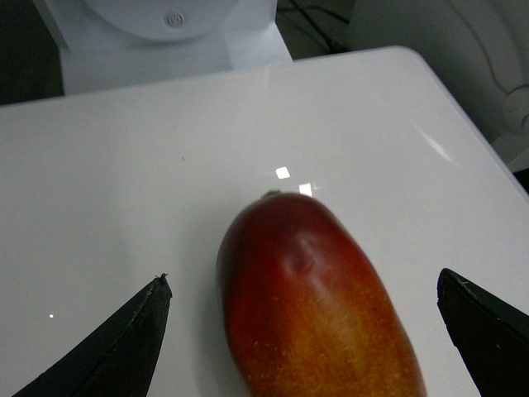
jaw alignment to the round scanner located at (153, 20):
9.5 cm to the left / 6.5 cm up.
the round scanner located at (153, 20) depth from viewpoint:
24.0 cm.
